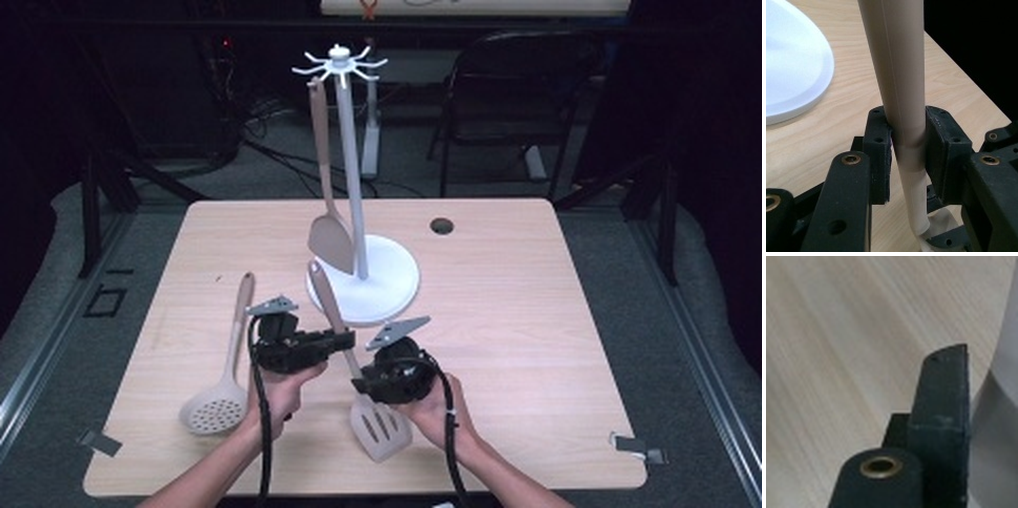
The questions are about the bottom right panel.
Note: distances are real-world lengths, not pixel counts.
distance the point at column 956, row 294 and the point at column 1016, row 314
9.5 centimetres
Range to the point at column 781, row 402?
19.4 centimetres
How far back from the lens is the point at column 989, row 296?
18.5 centimetres
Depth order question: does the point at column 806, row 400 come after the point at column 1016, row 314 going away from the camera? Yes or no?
yes
